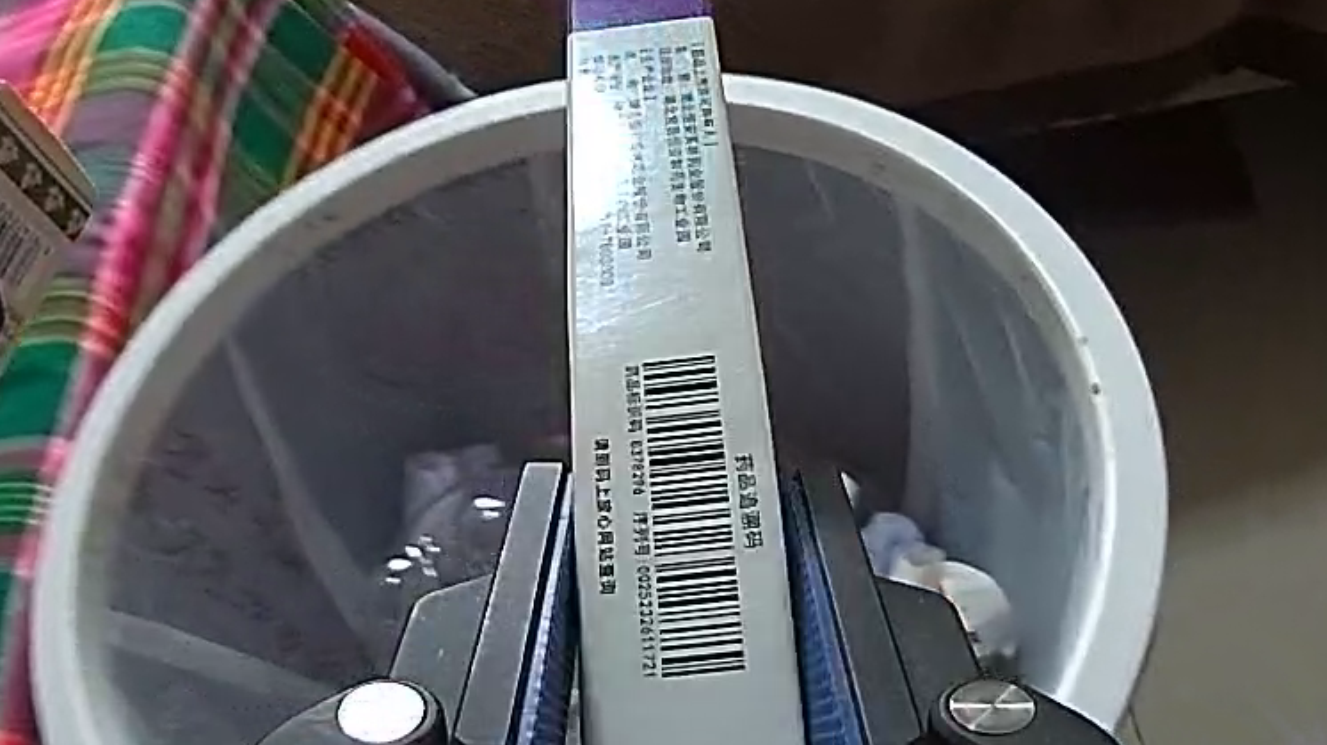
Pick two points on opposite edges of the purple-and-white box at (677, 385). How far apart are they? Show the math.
Actual size ≈ 2.1 cm
Endpoints: (570, 393), (766, 379)
Apparent size = sqrt((766 - 570)^2 + (393 - 379)^2) = 196 px
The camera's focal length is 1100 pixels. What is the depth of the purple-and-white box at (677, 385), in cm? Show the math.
Depth = focal length * actual size / apparent size = 1100 * 2.1 / 196 = 11.8 cm
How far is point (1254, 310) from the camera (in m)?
0.779
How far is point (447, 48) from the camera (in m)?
0.543
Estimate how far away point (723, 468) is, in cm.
10.8
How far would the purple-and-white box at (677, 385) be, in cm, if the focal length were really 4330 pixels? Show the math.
Depth = focal length * actual size / apparent size = 4330 * 2.1 / 196 = 46.4 cm
